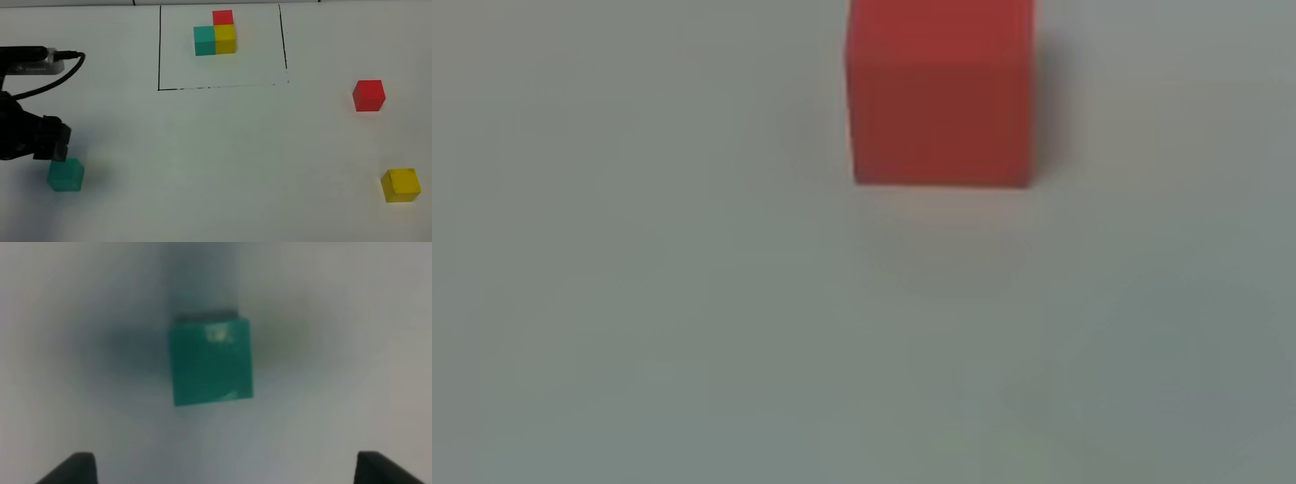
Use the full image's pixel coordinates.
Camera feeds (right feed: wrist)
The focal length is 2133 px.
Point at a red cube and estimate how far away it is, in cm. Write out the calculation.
Location: (939, 57)
Endpoints: (847, 55), (1033, 59)
Span in pixels = √((1033 − 847)² + (59 − 55)²) = 186 px
Real span ≈ 3.9 cm
Distance from the camera = focal length × real span / span in pixels = 2133 × 3.9 / 186 = 44.7 cm
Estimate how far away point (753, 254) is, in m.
0.470
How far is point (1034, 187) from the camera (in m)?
0.481
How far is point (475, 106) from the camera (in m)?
0.498
